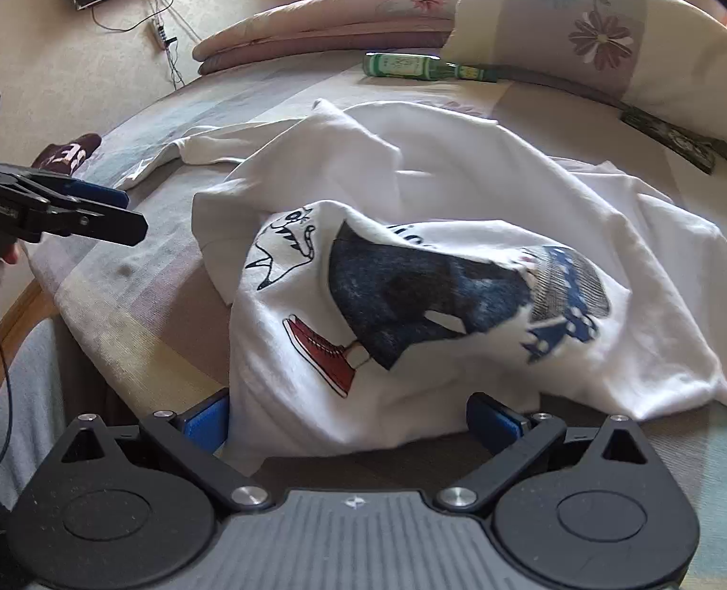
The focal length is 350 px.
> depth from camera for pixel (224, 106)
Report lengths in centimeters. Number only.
63.2
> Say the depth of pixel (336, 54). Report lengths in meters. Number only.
0.816
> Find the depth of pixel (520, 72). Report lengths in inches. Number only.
18.9
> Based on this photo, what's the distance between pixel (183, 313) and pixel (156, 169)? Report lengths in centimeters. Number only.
35.8
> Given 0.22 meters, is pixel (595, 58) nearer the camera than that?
No.
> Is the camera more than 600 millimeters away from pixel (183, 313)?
No.
